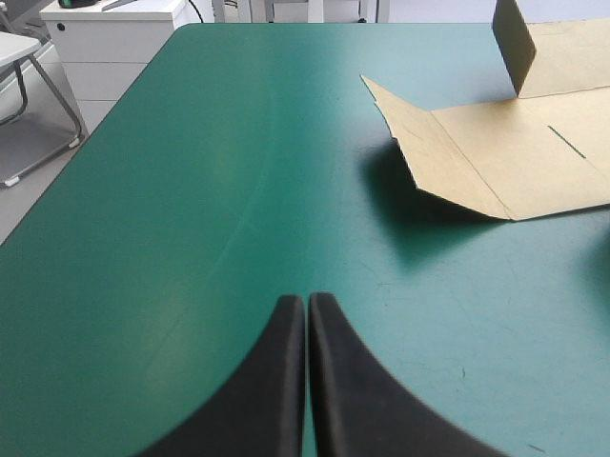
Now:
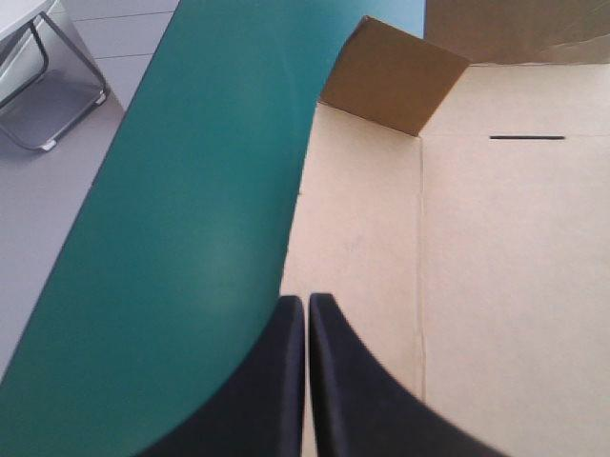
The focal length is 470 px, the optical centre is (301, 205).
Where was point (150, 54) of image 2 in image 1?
hidden
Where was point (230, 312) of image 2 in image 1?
[200, 260]
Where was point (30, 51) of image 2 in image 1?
[11, 93]
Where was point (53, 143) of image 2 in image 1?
[17, 179]
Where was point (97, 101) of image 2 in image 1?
[70, 144]
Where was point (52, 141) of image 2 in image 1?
[16, 177]
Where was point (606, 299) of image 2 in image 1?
[544, 264]
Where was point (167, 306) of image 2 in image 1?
[137, 253]
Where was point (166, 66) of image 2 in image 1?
[158, 74]
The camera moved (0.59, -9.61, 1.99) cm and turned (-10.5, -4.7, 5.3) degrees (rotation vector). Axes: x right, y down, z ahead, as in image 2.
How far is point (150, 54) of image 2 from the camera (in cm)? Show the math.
In image 1: hidden, so can't triangulate
Estimated depth ≈ 143.5 cm
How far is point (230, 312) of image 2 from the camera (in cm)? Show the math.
In image 1: (200, 260)
Lens distortion: small
Without the rotation = (200, 260) rotated by (10.5, 4.7, -5.3) degrees = (242, 181)
Shift in y = 181 − 312 = -131 px
Pixels from centre = 181 − 205 = -24 px
Depth = (focal length × move down − pixels from centre × move ahead) / shift = (470 × (-9.61) − (-24) × 1.99) / (-131) = (-4516.7 − (-47.76)) / (-131) = -4468.94 / (-131) = 34.1 cm
